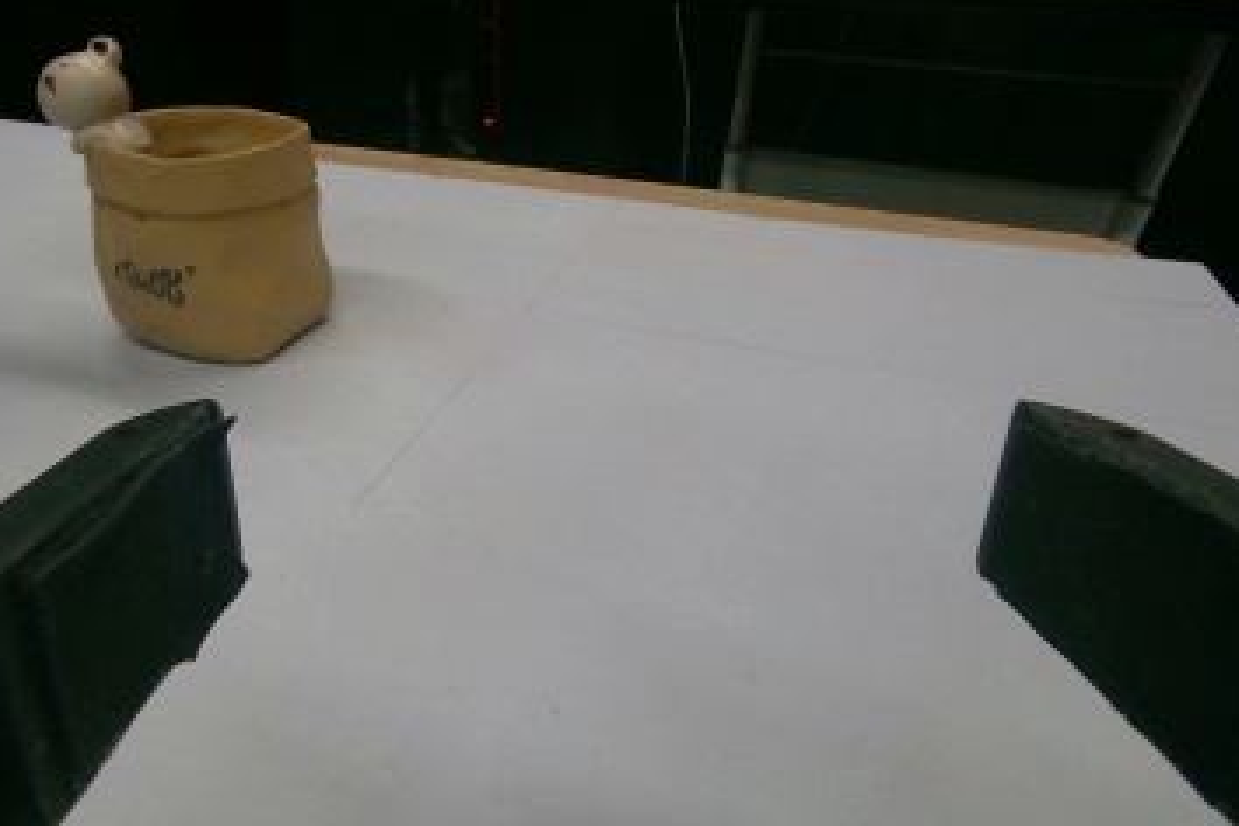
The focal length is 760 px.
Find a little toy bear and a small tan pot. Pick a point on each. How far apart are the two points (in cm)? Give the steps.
Little toy bear: at (78, 89), depth ≈ 24.1 cm
Small tan pot: at (215, 264), depth ≈ 25.8 cm
Offset across the image ≈ 6.5 cm
Depth offset = 25.8 - 24.1 = 1.7 cm
Total distance = √(offset across the image² + depth offset²) = √(6.5² + 1.7²) = 6.7 cm
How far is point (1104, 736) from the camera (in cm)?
15.6
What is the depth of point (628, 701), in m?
0.163
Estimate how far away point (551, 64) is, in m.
1.780
